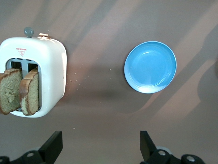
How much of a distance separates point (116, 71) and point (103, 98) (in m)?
0.127

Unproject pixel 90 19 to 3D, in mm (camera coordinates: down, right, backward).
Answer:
(-224, -68, -459)

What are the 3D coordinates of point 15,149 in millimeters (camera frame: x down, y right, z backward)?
(300, -431, -598)

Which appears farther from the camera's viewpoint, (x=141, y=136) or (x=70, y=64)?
(x=70, y=64)

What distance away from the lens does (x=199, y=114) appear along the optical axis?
0.598 meters

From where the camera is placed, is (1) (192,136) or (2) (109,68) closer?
(2) (109,68)

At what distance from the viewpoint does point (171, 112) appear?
23.06 inches

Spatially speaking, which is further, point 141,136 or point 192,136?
point 192,136

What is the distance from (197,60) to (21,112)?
644mm

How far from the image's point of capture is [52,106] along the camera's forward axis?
1.313ft

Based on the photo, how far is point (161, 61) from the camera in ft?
1.672

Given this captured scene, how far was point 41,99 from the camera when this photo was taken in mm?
361

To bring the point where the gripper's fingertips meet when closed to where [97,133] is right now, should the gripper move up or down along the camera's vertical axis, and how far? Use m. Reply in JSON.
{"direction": "down", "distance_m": 0.163}

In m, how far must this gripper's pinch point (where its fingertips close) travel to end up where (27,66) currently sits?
0.291

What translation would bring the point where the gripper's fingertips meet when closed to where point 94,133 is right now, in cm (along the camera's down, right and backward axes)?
(16.6, -6.0, -43.1)

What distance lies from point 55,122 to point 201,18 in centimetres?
70.3

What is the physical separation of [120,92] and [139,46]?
0.641ft

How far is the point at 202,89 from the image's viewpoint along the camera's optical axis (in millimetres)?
561

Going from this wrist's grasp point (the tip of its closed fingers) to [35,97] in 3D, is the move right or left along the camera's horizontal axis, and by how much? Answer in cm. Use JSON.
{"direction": "left", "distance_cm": 18.6}

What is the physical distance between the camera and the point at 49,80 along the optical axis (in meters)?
0.355

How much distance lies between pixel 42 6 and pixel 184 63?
1.826ft

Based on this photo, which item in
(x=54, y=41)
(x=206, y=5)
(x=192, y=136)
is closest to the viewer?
(x=54, y=41)

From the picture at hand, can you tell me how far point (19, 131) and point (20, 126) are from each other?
0.028 m

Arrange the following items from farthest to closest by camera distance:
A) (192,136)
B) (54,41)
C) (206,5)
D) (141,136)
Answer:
(192,136) → (206,5) → (54,41) → (141,136)

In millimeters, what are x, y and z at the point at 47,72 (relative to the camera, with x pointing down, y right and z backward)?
(-29, -166, -346)

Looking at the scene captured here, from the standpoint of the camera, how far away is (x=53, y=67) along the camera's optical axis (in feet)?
1.187

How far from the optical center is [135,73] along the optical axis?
519 millimetres
